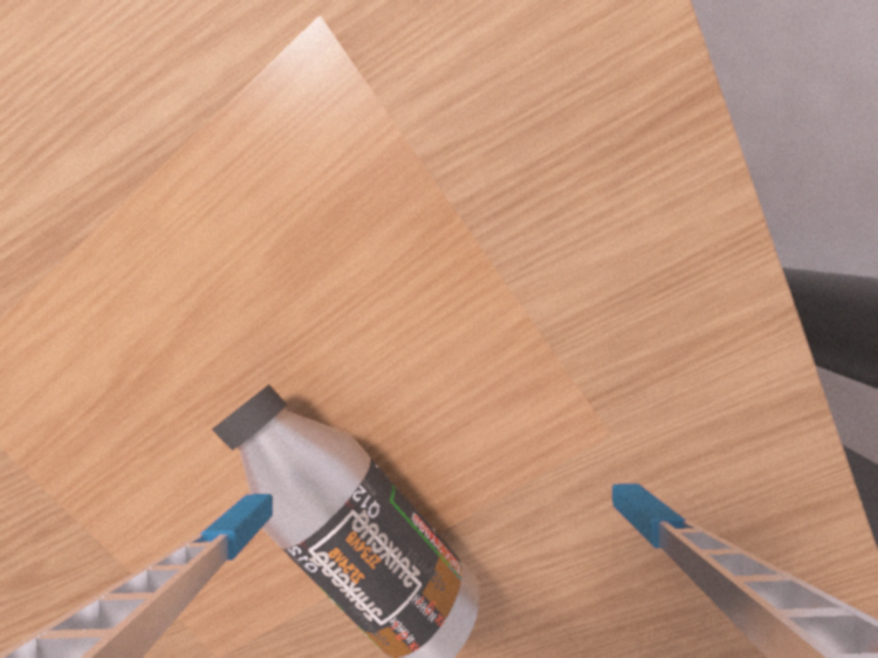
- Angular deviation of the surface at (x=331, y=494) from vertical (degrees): 47 degrees
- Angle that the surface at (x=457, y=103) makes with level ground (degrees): 0 degrees
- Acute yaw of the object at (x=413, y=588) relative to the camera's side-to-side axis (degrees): 52 degrees
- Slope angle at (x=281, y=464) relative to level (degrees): 37 degrees
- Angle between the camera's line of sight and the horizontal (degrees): 76 degrees
